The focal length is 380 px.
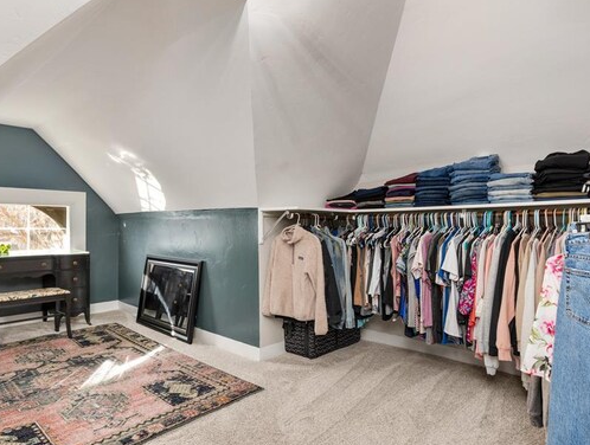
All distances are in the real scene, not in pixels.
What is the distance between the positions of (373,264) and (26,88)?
3.40 metres

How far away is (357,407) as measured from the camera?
2528 millimetres

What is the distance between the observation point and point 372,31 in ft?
9.62

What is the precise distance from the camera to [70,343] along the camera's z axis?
12.2 ft

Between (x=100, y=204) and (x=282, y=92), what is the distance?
12.1 ft

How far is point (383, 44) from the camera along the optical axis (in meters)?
3.10

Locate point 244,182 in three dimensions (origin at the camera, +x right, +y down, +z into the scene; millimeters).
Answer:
(-443, -341, 3290)

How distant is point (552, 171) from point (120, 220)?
16.8 feet

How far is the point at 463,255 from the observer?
9.21 feet

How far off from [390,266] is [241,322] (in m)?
1.46

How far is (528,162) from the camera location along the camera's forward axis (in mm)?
3148

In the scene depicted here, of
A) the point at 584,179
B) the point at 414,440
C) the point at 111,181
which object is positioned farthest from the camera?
the point at 111,181

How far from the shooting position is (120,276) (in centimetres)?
533

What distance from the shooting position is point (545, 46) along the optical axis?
8.82 ft

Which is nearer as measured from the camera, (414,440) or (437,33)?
(414,440)

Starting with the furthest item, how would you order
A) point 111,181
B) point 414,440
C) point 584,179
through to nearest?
point 111,181 → point 584,179 → point 414,440

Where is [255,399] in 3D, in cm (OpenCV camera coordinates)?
(-28, 123, 260)

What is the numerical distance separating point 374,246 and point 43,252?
13.5 ft

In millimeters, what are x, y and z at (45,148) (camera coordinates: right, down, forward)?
(-3206, -947, 4727)

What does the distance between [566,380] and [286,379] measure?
2.17 metres

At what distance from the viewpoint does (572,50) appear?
8.63 ft

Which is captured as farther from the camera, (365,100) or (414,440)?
(365,100)

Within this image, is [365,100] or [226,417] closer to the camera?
[226,417]
